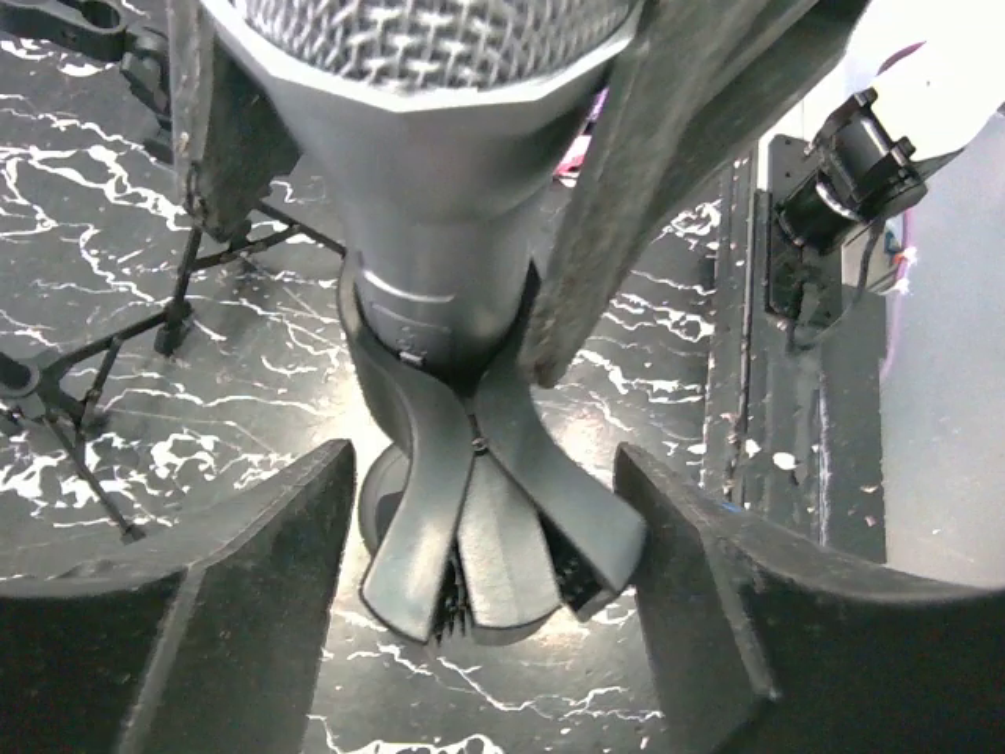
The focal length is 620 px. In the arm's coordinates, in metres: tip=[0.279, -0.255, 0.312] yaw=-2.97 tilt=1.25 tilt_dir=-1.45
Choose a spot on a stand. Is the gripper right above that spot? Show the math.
Stand: at (33, 393)
Going straight down, the gripper lands at: (483, 457)
Error right in the image ≈ -0.225 m
Error up in the image ≈ 0.079 m
Image right, in the arm's axes = (cos(yaw), sin(yaw)) = (cos(-2.97), sin(-2.97)) = (-0.985, -0.171)
Image up, in the arm's axes = (-sin(yaw), cos(yaw)) = (0.171, -0.985)
Move = error right × image right + error up × image up = -0.225 × (-0.985, -0.171) + 0.079 × (0.171, -0.985) = (0.235, -0.039) m
Target = tip + move = (0.279, -0.255) + (0.235, -0.039) = (0.514, -0.294) m
Length of the move = √(0.235² + (-0.039)²) = 0.238 m
Lined up (within 0.02 m)? 0.238 ≥ 0.02, so no
